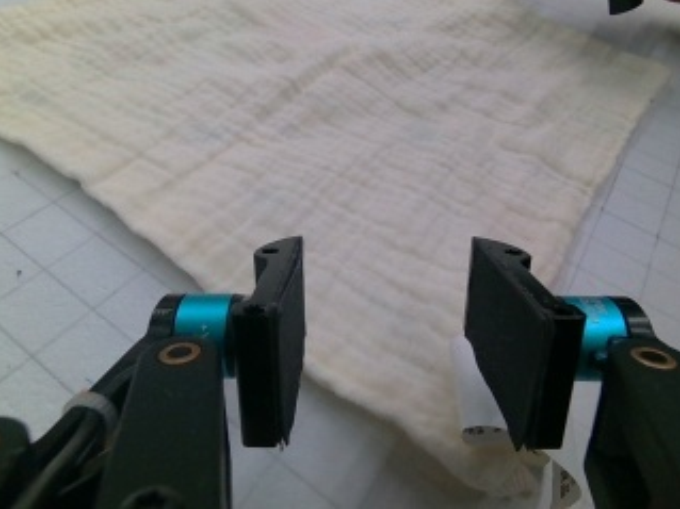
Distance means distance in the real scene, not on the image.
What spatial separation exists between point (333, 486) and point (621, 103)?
0.260 meters

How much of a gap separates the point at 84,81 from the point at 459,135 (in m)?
0.177

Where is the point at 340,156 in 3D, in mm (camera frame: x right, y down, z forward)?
(0, -42, 199)

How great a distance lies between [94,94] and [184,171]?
68 millimetres

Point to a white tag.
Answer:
(472, 395)

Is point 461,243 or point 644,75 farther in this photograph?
point 644,75

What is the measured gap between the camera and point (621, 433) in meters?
0.064

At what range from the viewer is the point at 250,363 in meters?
0.075

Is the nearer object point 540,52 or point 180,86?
point 180,86

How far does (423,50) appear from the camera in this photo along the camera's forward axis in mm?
273

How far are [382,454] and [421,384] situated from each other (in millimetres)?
24

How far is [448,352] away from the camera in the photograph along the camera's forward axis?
144 mm

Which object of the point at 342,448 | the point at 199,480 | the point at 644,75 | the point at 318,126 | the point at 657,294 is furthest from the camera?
the point at 644,75

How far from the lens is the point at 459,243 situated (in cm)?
17.5

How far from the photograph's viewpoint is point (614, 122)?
246 mm

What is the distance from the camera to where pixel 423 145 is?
0.211 m

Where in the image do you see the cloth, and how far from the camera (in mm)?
(318, 137), 206 mm

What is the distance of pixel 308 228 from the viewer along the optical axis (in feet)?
0.560

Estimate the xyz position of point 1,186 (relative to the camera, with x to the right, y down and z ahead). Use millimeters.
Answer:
(-123, -25, 167)
